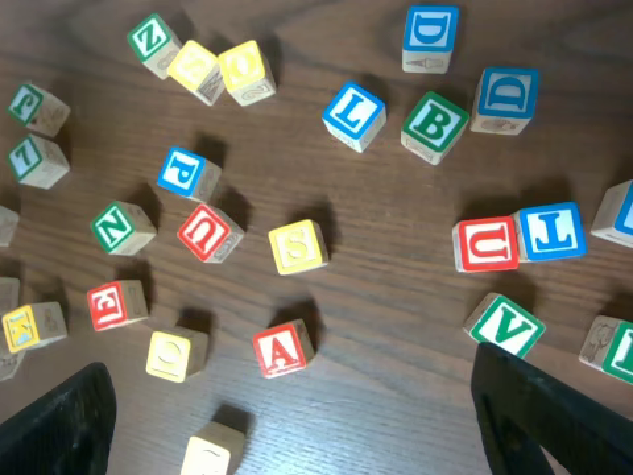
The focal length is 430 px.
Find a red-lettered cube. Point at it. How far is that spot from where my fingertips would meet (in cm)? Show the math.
Where the fingertips would meet: at (279, 392), depth ≈ 9.5 cm
Red-lettered cube: at (116, 298), depth ≈ 30.9 cm
Ahead = object depth − fingertip depth = 30.9 − 9.5 = 21.4 cm
Right of the fingertips ≈ -11.8 cm
Down from the fingertips ≈ 1.1 cm
Total distance = √(ahead² + right² + down²) = √(21.4² + (-11.8)² + 1.1²) = 24.5 cm
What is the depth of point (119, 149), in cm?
35.5
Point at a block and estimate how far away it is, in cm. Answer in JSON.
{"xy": [625, 350], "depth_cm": 22.4}
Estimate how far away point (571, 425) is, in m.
0.064
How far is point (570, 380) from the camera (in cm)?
25.5
